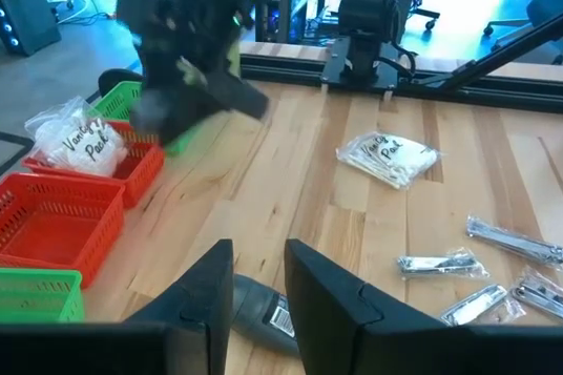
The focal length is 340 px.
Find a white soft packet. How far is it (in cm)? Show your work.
Location: (388, 155)
Opposite edges: (354, 139), (422, 172)
Size in the image = √((422 − 354)² + (172 − 139)²) = 76 px
True size ≈ 10.2 cm
Distance = focal length × true size / size in the image = 340 × 10.2 / 76 = 45.6 cm
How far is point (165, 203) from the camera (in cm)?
42.8
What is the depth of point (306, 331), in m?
0.083
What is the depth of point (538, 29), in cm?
46.5
